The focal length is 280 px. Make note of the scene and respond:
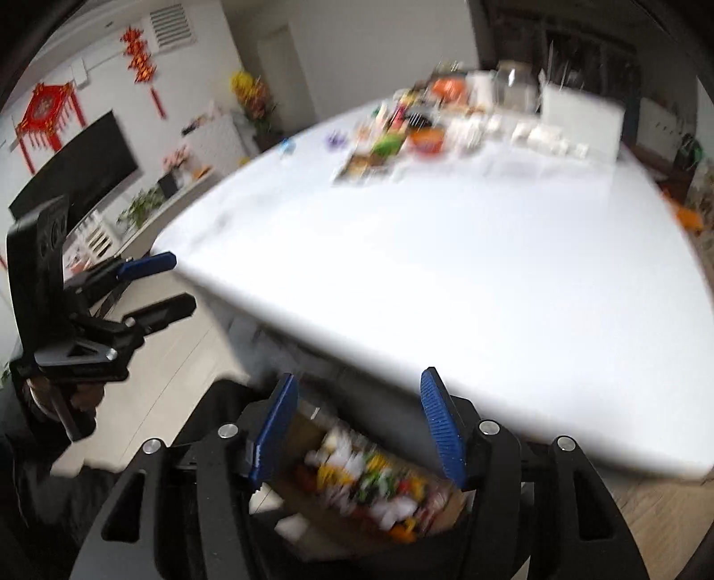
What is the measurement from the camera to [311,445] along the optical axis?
633 millimetres

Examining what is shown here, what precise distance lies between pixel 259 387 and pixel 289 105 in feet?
14.70

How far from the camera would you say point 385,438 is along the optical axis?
1.229 ft

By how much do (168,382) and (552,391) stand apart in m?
1.52

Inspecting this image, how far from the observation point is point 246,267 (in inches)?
9.37

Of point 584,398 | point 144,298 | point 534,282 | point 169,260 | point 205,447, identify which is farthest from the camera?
point 144,298

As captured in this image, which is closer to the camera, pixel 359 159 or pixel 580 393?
pixel 580 393

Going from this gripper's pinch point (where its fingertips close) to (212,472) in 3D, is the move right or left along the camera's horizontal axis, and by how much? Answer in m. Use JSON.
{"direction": "left", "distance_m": 0.038}

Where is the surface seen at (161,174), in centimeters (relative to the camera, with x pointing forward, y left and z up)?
(179.1, 180.4, 123.3)

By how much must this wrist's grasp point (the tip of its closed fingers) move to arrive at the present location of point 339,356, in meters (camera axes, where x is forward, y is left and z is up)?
(0.036, 0.013, 0.007)

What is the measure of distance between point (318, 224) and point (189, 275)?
0.16 m

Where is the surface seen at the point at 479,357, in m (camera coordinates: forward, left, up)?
(0.138, -0.066, -0.027)

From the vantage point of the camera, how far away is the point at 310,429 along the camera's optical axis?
0.61 meters

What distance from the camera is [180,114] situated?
1681 millimetres

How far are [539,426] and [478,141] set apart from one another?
0.37m

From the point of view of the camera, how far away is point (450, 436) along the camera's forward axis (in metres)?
0.08

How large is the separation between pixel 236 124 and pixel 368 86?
1753 mm

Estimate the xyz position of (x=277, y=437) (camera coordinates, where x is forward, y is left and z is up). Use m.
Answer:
(0.079, 0.026, -0.042)

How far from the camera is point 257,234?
0.28m

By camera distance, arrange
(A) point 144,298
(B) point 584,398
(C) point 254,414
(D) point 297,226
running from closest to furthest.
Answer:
1. (C) point 254,414
2. (B) point 584,398
3. (D) point 297,226
4. (A) point 144,298

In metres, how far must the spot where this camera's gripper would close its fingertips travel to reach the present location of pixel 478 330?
0.07

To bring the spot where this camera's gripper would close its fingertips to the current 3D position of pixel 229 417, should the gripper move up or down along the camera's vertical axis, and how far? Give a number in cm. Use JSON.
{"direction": "down", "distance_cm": 15.9}

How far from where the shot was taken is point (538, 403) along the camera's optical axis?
113 mm

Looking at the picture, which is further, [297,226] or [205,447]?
[297,226]

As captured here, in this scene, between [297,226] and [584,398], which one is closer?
[584,398]

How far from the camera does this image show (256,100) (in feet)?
6.69

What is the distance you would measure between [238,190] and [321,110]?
157.58 inches
